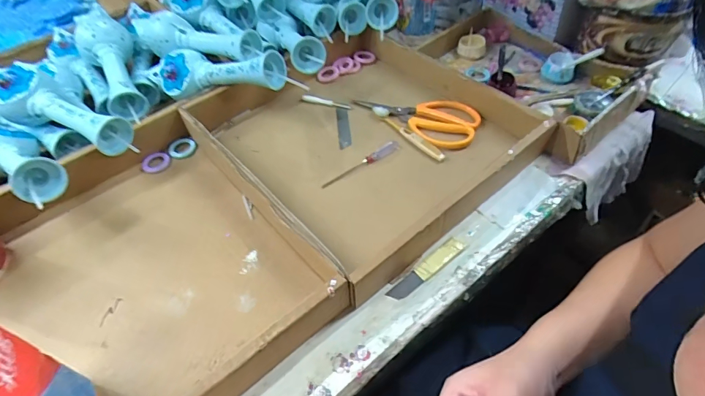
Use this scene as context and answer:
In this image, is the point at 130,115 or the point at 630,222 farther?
the point at 630,222

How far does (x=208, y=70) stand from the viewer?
0.597 meters

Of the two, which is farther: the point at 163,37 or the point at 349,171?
the point at 163,37

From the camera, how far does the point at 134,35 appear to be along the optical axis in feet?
2.169

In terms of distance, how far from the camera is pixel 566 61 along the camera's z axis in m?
0.649

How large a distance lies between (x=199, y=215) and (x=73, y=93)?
307mm

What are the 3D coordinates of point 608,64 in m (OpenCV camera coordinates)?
(0.384, -0.201, 0.619)

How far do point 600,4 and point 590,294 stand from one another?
0.445 metres

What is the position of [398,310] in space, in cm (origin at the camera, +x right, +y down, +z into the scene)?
(4.8, 11.7, 42.9)

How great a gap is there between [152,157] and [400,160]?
1.136ft

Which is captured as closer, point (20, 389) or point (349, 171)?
point (20, 389)

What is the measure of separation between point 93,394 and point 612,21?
775 millimetres

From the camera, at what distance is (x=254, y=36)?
598 millimetres

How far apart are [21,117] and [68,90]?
3.39 inches

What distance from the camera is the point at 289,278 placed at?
45.2 cm

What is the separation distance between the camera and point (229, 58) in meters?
0.611

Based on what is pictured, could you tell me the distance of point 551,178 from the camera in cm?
52.6

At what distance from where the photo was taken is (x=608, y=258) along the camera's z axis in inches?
15.94

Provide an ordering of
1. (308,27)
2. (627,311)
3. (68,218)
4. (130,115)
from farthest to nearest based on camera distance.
(308,27), (130,115), (68,218), (627,311)

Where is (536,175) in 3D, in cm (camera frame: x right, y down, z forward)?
(23.7, -2.9, 53.1)

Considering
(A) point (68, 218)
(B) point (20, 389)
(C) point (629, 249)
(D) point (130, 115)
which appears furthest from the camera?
(D) point (130, 115)

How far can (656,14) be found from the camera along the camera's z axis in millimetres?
559

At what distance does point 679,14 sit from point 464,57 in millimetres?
290
